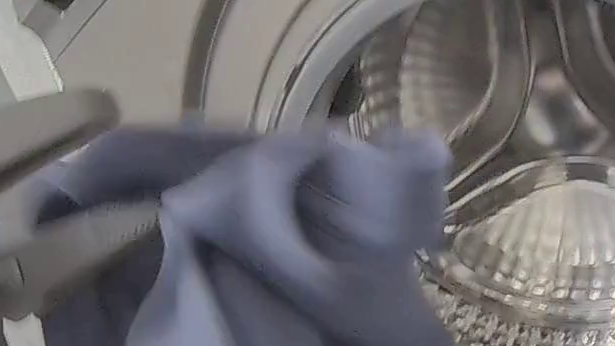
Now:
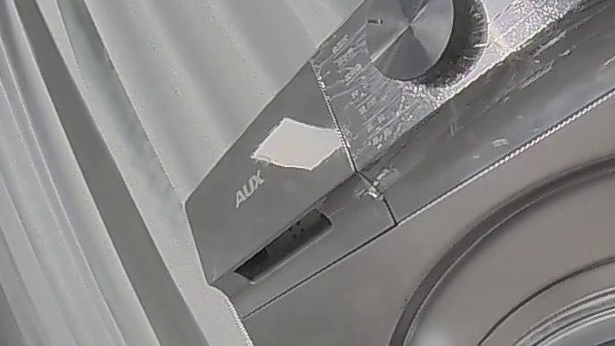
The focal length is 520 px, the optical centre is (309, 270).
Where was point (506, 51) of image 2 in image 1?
out of view
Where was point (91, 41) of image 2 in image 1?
out of view
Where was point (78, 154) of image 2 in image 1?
out of view
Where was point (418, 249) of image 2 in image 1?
out of view
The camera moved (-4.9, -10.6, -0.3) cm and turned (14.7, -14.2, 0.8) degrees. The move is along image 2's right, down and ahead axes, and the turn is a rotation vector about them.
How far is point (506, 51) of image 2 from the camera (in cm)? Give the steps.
Same point in image 1: out of view, so can't triangulate
Estimated depth: about 22.4 cm
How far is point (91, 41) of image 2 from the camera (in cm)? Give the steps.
Same point in image 1: out of view, so can't triangulate
Estimated depth: about 140.5 cm
